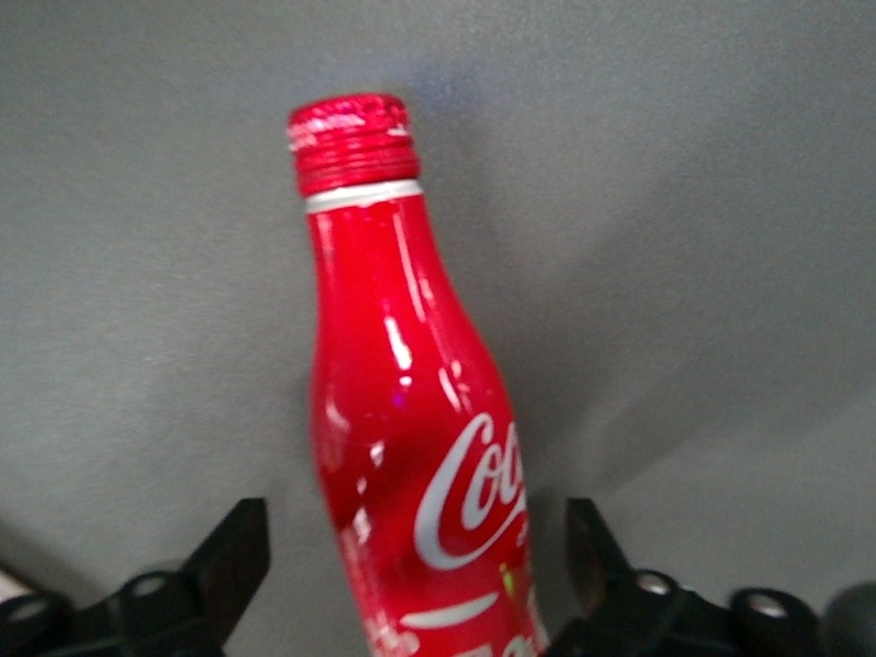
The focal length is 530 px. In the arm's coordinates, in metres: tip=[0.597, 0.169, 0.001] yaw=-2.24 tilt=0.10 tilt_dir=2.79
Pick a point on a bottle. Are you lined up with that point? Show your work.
Bottle: at (412, 420)
Where the gripper would land: (411, 510)
Error right in the image ≈ 0.003 m
Error up in the image ≈ 0.039 m
Image right, in the arm's axes = (cos(yaw), sin(yaw)) = (cos(-2.24), sin(-2.24)) = (-0.620, -0.784)
Image up, in the arm's axes = (-sin(yaw), cos(yaw)) = (0.784, -0.620)
Move = error right × image right + error up × image up = 0.003 × (-0.620, -0.784) + 0.039 × (0.784, -0.620) = (0.029, -0.027) m
Target = tip + move = (0.597, 0.169) + (0.029, -0.027) = (0.626, 0.142) m
Length of the move = √(0.029² + (-0.027)²) = 0.040 m
Lined up (within 0.02 m)? 0.040 ≥ 0.02, so no
